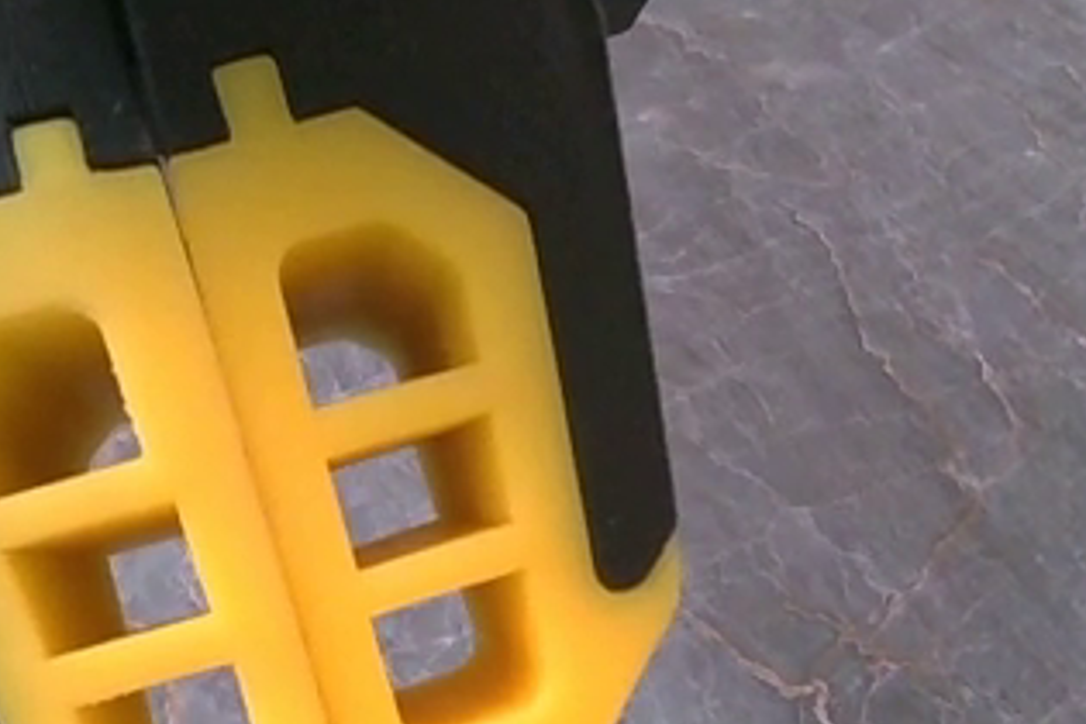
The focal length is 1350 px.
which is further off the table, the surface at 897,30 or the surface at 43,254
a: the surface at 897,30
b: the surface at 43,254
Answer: b
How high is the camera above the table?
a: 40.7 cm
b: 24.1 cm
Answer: b
